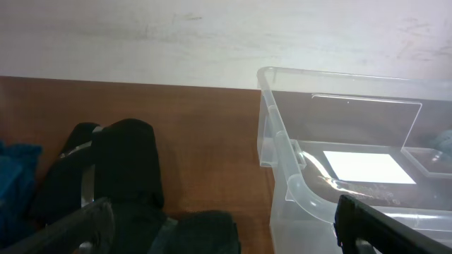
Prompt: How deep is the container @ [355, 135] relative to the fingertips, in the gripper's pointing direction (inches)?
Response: 12.1 in

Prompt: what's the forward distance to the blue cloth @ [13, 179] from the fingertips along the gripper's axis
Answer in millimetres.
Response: 113 mm

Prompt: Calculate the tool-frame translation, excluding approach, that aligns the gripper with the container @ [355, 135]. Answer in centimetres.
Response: 24.1 cm right, 12.8 cm down

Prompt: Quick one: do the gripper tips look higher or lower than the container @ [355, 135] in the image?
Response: Lower

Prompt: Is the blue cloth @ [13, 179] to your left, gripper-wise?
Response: Yep

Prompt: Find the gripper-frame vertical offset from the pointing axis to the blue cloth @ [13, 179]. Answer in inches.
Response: 3.0 in down

